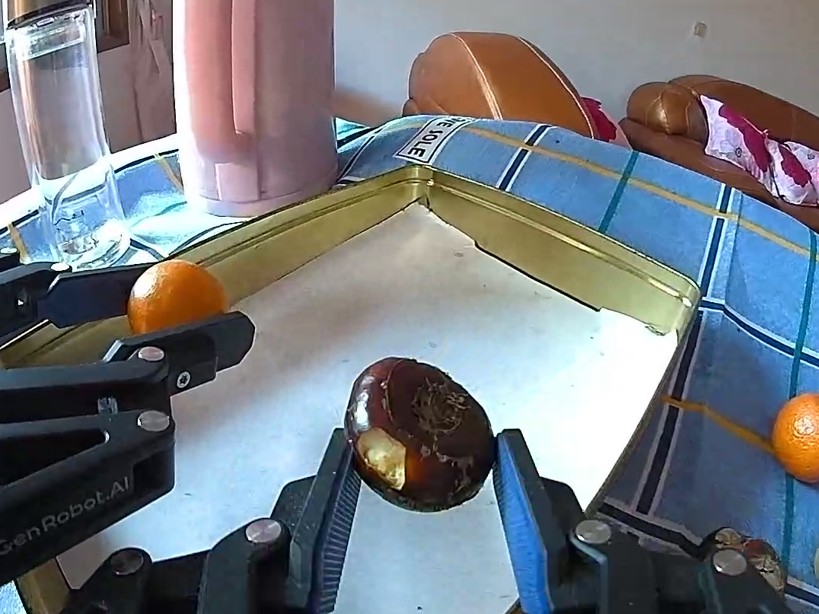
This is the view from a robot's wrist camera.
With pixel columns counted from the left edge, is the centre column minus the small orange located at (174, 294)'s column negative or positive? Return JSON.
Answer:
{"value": "positive"}
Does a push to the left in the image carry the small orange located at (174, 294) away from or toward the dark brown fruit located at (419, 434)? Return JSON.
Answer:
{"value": "away from"}
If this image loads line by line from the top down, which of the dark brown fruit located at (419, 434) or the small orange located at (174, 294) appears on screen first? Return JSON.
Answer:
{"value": "the small orange"}
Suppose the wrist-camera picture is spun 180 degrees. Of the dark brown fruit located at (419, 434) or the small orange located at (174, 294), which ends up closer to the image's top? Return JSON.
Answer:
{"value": "the dark brown fruit"}
